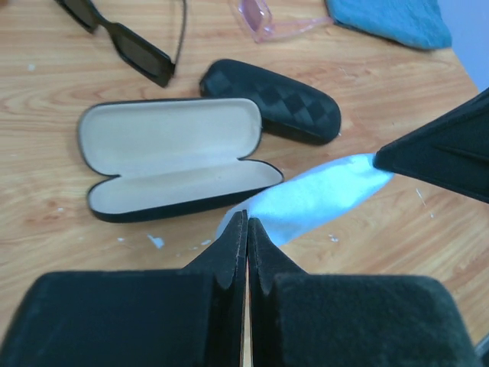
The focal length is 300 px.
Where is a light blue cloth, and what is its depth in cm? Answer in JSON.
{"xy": [301, 204], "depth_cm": 16.5}
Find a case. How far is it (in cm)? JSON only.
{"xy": [172, 154], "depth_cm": 27.4}
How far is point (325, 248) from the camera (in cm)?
30.7
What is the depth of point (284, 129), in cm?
31.6
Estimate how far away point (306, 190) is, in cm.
17.3
